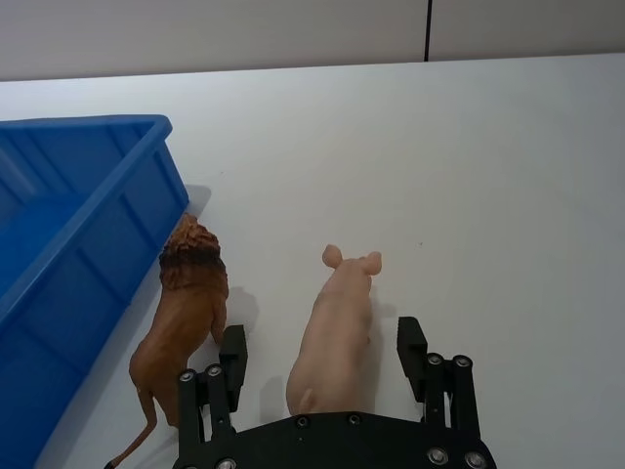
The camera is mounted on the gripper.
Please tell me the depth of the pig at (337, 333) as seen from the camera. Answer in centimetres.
16.5
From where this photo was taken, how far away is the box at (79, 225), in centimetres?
20.5
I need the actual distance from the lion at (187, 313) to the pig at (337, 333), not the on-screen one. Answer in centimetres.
7.1
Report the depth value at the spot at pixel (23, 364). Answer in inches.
7.0
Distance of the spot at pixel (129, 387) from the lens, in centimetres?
21.4
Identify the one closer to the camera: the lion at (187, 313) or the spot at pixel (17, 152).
lion at (187, 313)
